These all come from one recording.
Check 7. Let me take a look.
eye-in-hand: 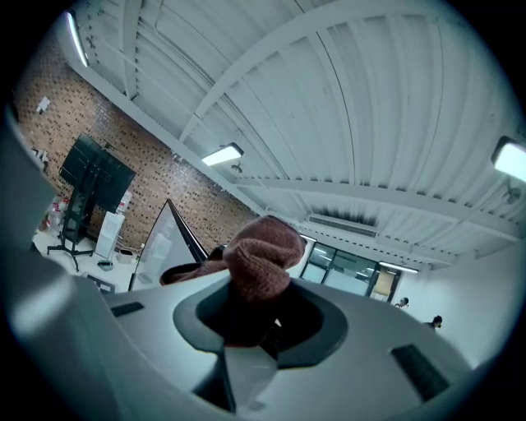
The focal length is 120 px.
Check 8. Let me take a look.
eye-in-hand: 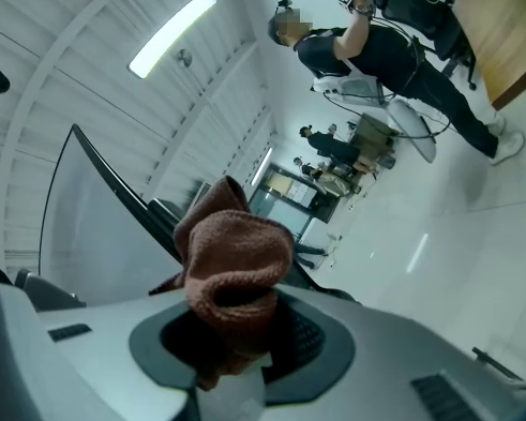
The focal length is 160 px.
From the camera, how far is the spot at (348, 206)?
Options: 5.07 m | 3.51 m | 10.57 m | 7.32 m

3.51 m

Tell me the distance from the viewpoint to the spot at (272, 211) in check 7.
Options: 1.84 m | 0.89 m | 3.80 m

3.80 m

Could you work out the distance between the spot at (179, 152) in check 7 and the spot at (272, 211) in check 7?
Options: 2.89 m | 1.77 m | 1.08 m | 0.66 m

2.89 m

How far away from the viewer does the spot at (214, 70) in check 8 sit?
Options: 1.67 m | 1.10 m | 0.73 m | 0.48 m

1.67 m

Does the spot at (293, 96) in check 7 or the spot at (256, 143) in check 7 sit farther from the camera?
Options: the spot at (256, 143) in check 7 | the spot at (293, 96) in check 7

the spot at (256, 143) in check 7

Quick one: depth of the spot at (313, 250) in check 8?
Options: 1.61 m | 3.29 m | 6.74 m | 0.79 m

3.29 m

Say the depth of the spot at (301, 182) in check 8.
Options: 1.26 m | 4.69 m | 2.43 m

4.69 m

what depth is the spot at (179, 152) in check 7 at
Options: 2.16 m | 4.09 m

2.16 m

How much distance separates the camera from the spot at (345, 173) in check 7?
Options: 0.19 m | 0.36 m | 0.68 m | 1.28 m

1.28 m

